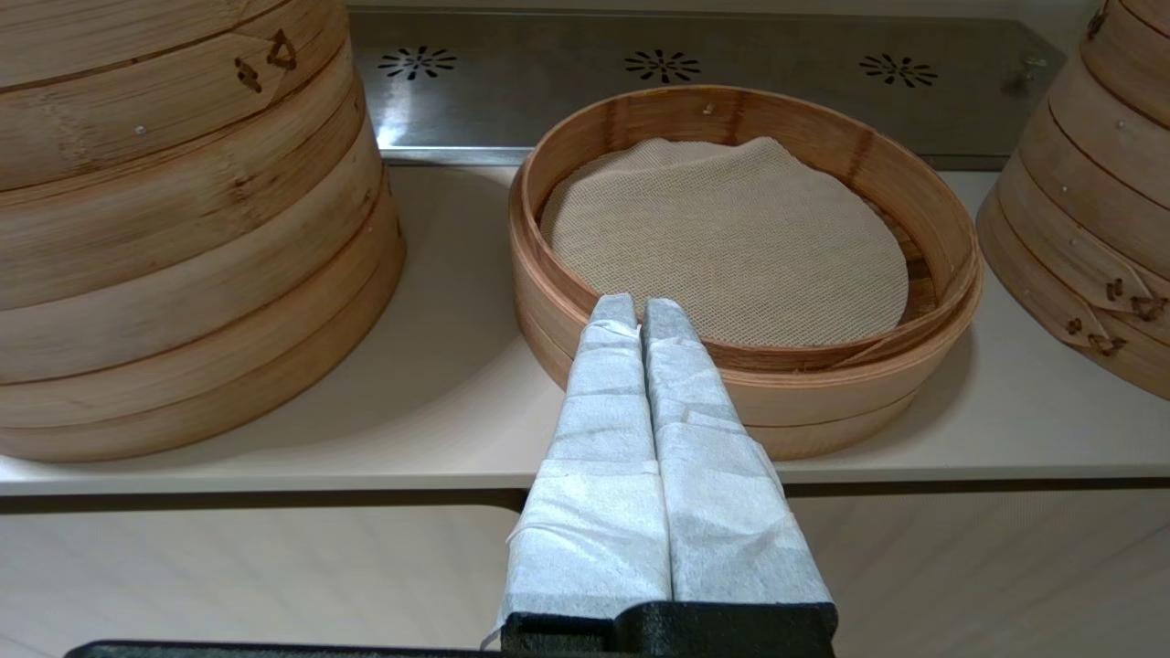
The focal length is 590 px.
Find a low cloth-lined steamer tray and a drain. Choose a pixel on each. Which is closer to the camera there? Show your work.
Low cloth-lined steamer tray: pixel (818, 396), depth ≈ 26.1 cm
Drain: pixel (911, 71), depth ≈ 59.6 cm
Comparison: 26.1 < 59.6
Closer: low cloth-lined steamer tray
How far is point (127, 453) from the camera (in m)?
0.314
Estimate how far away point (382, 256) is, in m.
0.375
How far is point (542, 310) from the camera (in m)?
0.313
